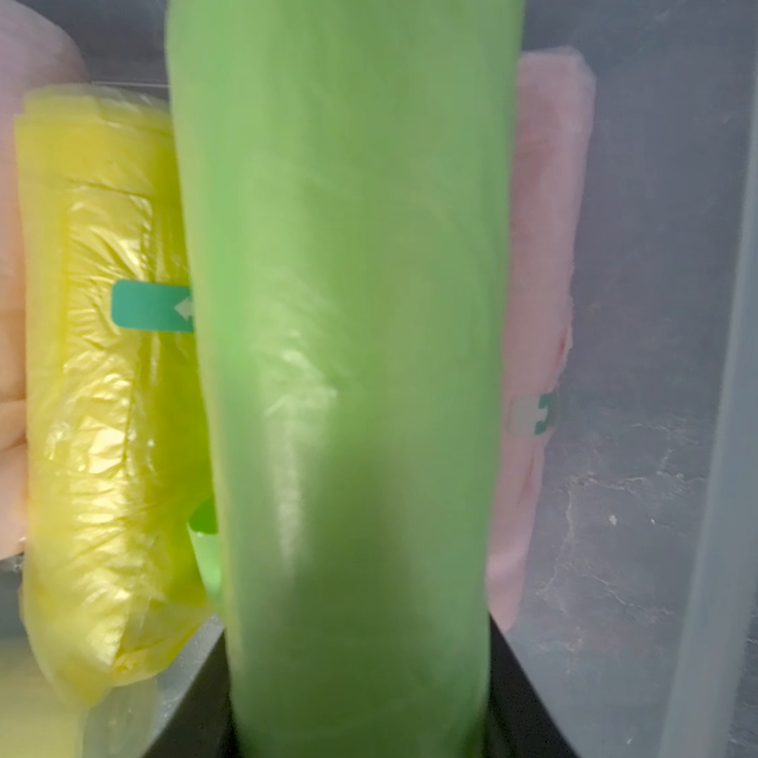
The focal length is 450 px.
If a scanner bar swept this photo starting at its right side, which would it pass over sooner, the yellow roll near (119, 460) or the green roll near (341, 96)? Answer: The green roll
To increase the gap between the green roll near (341, 96) and the yellow roll near (119, 460) by moving only the green roll near (341, 96), do I sweep it right or left in the image? Answer: Right
A robot ignoring depth compares the image sizes of the green roll near (341, 96) and the yellow roll near (119, 460). Would it underestimate or overestimate the true size of the yellow roll near (119, 460) relative to the green roll near (341, 96)? Answer: Underestimate
